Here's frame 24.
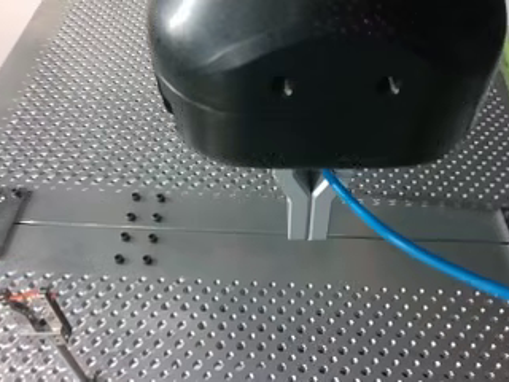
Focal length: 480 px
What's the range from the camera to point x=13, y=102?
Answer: 28.0 in
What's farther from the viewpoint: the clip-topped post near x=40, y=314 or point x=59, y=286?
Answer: point x=59, y=286
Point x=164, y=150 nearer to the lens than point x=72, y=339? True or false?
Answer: false
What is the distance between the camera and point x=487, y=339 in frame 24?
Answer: 18.8 in
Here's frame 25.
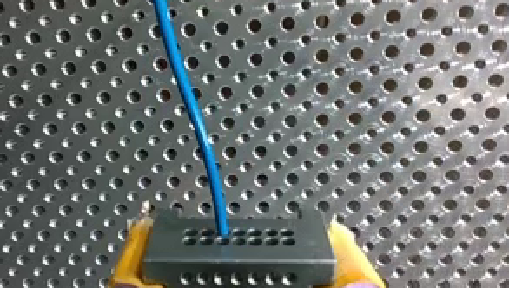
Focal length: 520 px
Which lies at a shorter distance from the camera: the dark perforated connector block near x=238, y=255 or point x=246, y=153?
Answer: the dark perforated connector block near x=238, y=255
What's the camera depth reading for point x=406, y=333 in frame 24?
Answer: 18.9 in
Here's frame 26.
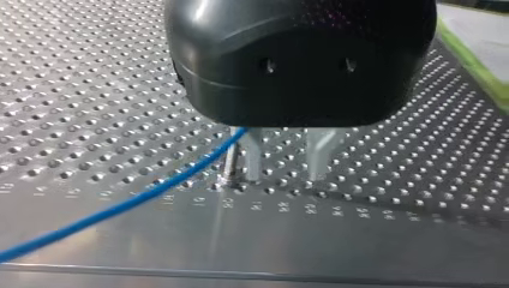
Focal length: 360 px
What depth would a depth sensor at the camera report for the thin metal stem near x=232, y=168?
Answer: 10.3 in
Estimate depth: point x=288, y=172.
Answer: 11.3 in
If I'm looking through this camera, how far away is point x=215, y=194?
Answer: 10.1 in
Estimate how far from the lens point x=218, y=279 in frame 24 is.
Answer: 20.5 in
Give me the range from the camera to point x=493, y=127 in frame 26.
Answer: 15.9 in
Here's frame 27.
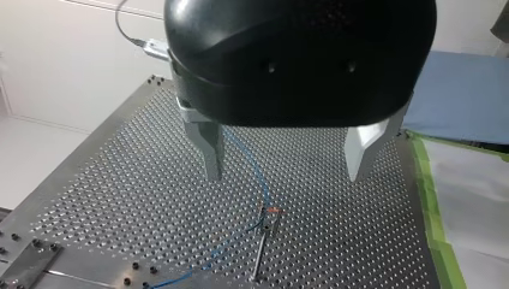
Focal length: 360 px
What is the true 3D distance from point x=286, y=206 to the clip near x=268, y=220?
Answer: 2.5 in
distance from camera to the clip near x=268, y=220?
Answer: 28.7 in
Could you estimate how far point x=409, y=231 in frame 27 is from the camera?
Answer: 30.2 in
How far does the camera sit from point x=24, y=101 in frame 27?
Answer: 75.1 in
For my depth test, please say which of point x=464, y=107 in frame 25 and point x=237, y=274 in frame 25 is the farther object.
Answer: point x=464, y=107 in frame 25
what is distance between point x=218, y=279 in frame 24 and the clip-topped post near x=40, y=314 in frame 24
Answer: 8.1 in
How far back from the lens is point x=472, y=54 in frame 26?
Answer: 22.6 in
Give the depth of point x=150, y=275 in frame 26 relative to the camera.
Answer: 8.0 in
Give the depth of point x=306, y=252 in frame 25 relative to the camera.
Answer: 4.4 in
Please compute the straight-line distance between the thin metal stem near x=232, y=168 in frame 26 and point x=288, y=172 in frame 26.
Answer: 2.0 in
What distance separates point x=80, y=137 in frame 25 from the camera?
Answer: 13.6 in
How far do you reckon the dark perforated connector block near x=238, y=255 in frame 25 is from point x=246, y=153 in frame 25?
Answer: 9.2 in
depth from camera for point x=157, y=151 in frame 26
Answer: 11.0 in
